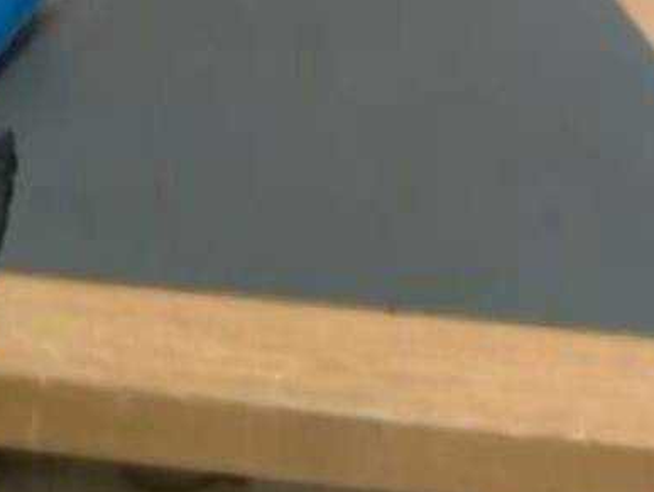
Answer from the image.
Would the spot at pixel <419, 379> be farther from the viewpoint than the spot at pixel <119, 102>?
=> no
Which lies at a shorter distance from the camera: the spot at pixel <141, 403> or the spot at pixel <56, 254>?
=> spot at pixel <141, 403>
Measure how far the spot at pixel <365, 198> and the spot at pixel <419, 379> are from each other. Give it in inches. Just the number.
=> 3
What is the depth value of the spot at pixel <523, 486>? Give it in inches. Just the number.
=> 10
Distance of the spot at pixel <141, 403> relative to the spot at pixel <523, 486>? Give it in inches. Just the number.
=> 4
